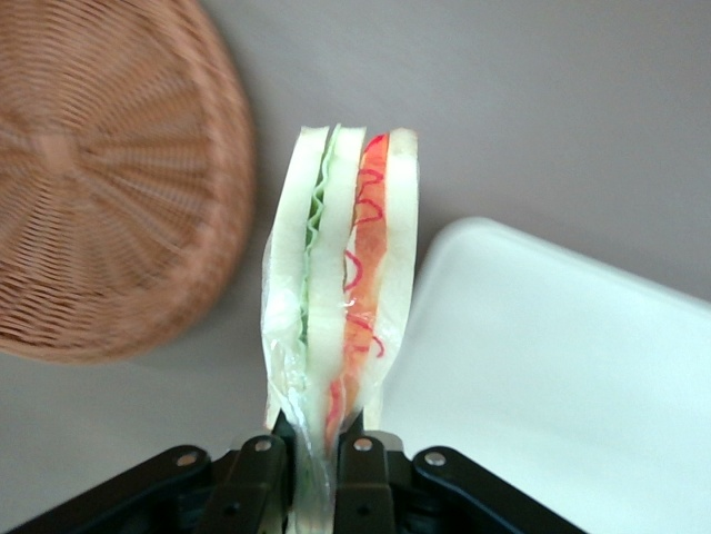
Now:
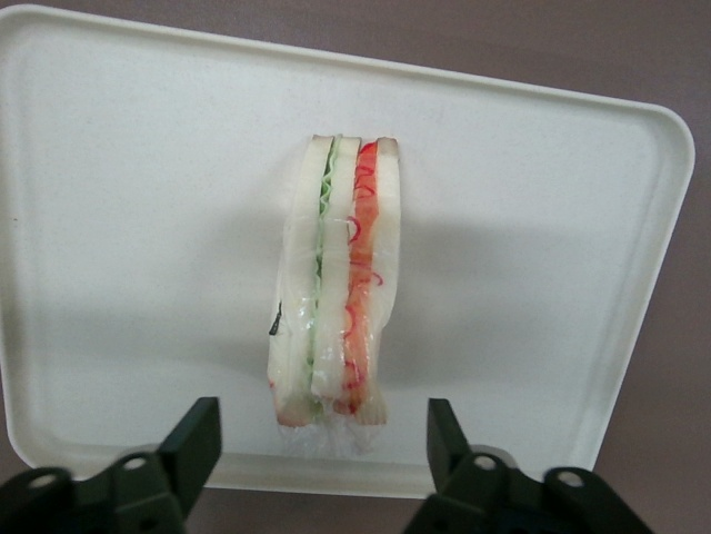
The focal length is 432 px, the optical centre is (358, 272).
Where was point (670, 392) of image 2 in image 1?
out of view
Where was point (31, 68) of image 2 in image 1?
[465, 249]
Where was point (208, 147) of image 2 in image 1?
[555, 320]
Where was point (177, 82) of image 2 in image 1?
[554, 278]
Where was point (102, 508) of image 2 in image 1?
on the gripper
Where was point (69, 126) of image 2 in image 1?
[471, 286]
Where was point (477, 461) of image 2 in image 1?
on the gripper
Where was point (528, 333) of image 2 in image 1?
out of view
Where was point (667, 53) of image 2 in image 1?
out of view
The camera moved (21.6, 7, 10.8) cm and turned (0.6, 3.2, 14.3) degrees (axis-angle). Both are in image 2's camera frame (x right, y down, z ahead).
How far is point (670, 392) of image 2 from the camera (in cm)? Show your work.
Match in image 1: out of view, so can't triangulate
Depth by eye ≈ 28.8 cm
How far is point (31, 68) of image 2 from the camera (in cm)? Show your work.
Match in image 1: (465, 249)
Lens distortion: small
Without the rotation = (465, 249) rotated by (-0.6, -3.2, -14.3) degrees = (432, 231)
Shift in x = 432 - 31 = 401 px
Pixels from centre = 432 - 358 = 74 px
Depth = (focal length * move right - pixels from centre * move ahead) / shift = (432 * 21.6 - 74 * 10.8) / 401 = (9331.2 - 799.2) / 401 = 8532 / 401 = 21.3 cm
